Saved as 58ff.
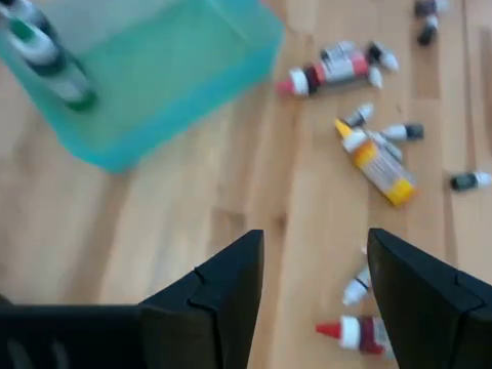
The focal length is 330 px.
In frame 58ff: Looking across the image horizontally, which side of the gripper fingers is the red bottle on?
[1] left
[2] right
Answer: [2]
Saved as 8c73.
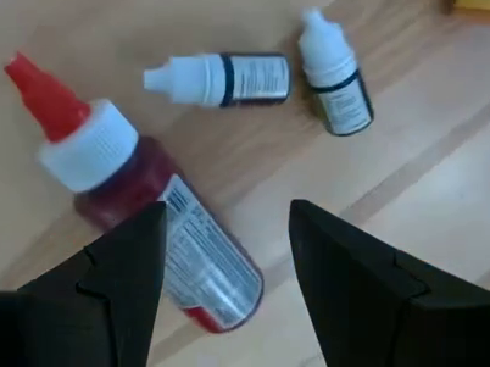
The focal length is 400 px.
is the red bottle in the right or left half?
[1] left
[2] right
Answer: [1]
